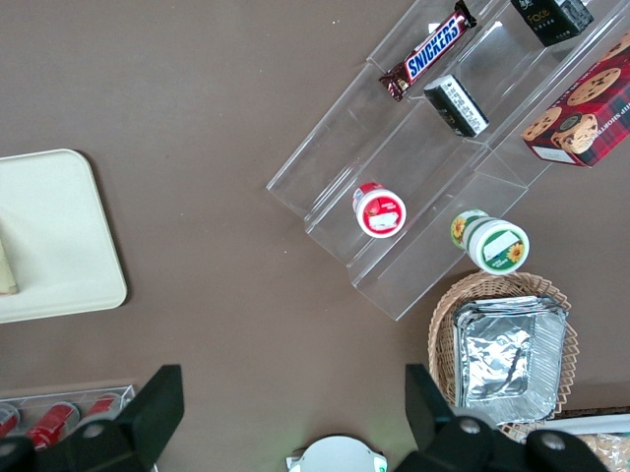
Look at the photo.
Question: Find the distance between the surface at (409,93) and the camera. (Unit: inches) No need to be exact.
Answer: About 21 inches.

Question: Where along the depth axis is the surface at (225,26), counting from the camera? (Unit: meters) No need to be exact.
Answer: That's 0.52 meters.

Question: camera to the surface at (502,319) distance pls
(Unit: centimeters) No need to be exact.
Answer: It's roughly 58 centimeters from the lens.

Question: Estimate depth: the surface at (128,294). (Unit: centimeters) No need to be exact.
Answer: Its depth is about 62 centimeters.

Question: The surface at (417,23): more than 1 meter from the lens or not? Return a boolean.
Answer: False

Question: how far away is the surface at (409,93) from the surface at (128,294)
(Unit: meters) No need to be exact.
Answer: Looks like 0.52 meters.

